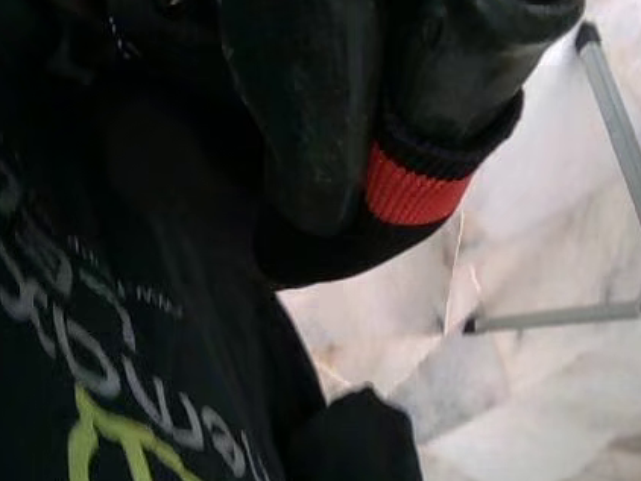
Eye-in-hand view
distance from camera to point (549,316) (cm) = 80.4
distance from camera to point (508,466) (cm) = 114.8
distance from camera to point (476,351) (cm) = 99.7
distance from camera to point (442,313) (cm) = 94.5
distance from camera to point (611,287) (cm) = 101.3
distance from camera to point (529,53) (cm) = 6.4
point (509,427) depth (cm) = 110.0
